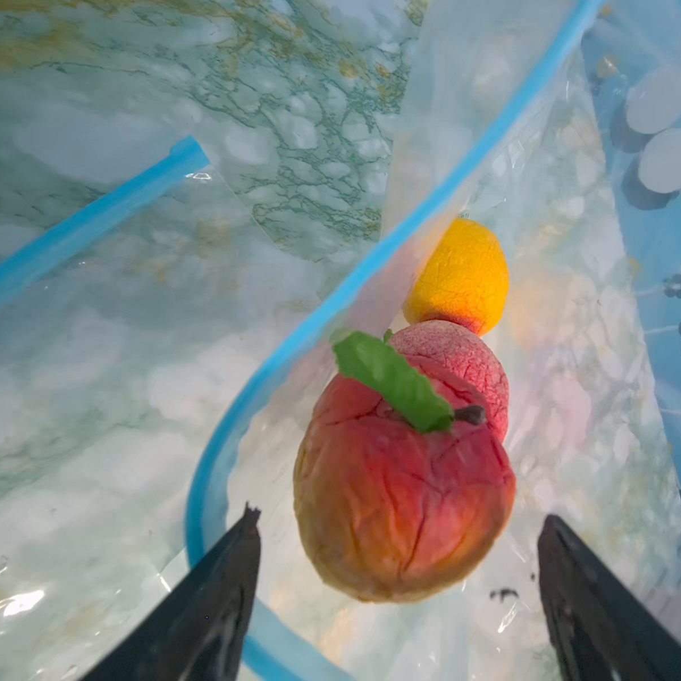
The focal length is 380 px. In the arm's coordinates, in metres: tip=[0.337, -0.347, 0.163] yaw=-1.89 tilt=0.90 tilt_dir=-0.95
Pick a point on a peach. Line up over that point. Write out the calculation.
Peach: at (403, 497)
Going straight down, the gripper lands at: (392, 535)
Gap right in the image ≈ 0.003 m
Gap up in the image ≈ 0.007 m
Image right, in the arm's axes = (cos(yaw), sin(yaw)) = (cos(-1.89), sin(-1.89)) = (-0.314, -0.949)
Image up, in the arm's axes = (-sin(yaw), cos(yaw)) = (0.949, -0.314)
Move = gap right × image right + gap up × image up = 0.003 × (-0.314, -0.949) + 0.007 × (0.949, -0.314) = (0.006, -0.005) m
New position = tip + move = (0.337, -0.347) + (0.006, -0.005) = (0.343, -0.352) m
Length of the move = √(0.006² + (-0.005)²) = 0.008 m
Lined up before moving (within 0.02 m)? 0.008 < 0.02, so yes
